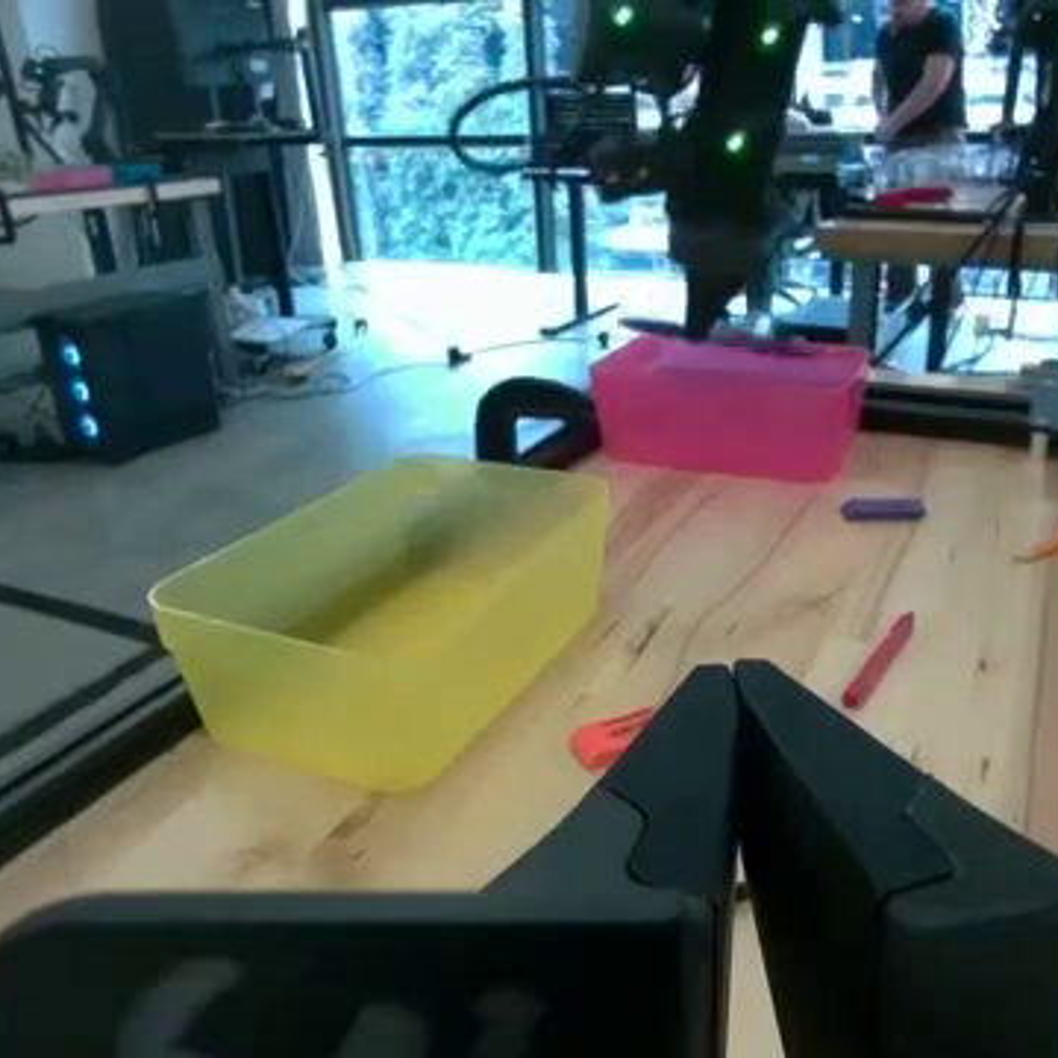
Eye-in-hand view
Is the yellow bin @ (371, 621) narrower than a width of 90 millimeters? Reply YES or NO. NO
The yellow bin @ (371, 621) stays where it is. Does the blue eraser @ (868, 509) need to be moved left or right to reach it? left
